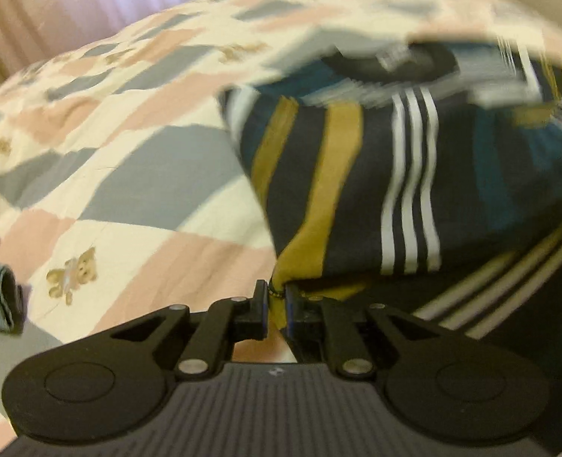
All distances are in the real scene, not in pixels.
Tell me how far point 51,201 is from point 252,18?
0.475m

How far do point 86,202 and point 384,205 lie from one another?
288 millimetres

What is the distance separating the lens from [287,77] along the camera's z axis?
11.48 inches

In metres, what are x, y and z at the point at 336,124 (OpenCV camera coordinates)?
(0.046, -0.084, 0.216)

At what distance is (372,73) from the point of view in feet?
0.891

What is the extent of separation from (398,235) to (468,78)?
0.246 m

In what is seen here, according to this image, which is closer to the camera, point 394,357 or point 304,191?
point 394,357

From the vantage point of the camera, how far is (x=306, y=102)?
0.259 m

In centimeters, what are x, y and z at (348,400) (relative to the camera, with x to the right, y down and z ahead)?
(1.4, 3.7, 5.1)

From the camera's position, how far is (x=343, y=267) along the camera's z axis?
0.515ft

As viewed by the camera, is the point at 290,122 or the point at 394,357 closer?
the point at 394,357

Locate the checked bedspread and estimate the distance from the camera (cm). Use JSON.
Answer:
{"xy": [150, 189], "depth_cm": 23.3}

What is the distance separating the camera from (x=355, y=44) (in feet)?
1.043

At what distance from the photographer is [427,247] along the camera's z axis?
0.154m

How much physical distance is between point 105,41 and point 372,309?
0.990 meters

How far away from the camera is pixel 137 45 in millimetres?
482

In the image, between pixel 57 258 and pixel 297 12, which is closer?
pixel 57 258

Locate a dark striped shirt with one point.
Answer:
(394, 174)

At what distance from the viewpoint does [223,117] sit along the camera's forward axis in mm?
253
